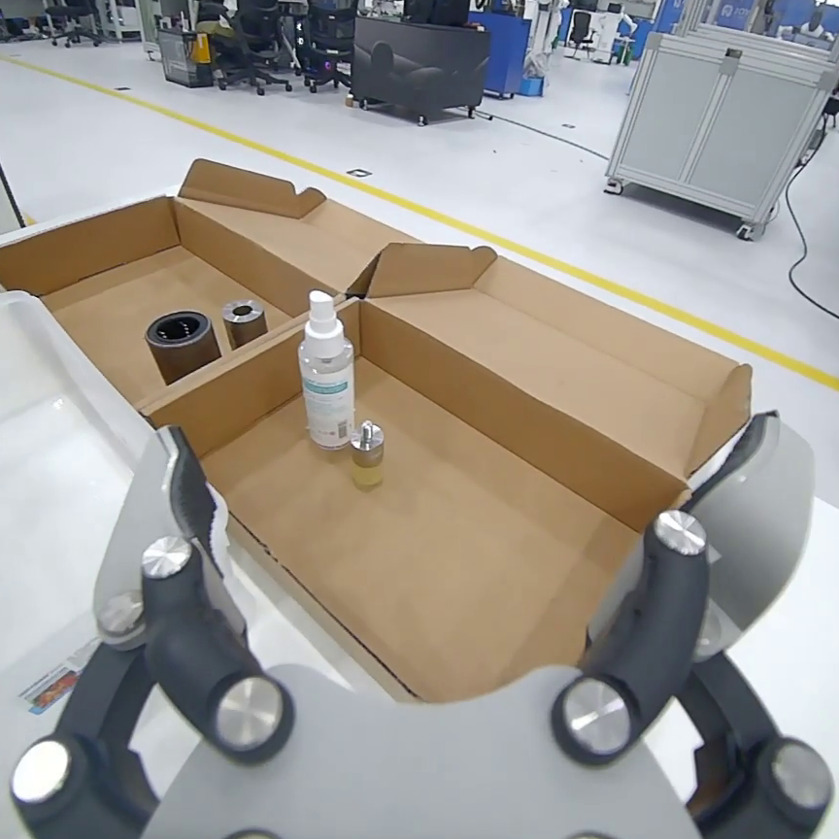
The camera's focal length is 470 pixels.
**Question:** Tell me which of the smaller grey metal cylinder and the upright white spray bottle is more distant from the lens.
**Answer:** smaller grey metal cylinder

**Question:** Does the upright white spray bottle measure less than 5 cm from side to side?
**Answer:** Yes

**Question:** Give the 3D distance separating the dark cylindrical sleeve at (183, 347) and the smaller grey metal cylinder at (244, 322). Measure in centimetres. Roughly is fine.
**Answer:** 7

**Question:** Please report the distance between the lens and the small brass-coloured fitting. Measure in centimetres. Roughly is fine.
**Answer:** 36

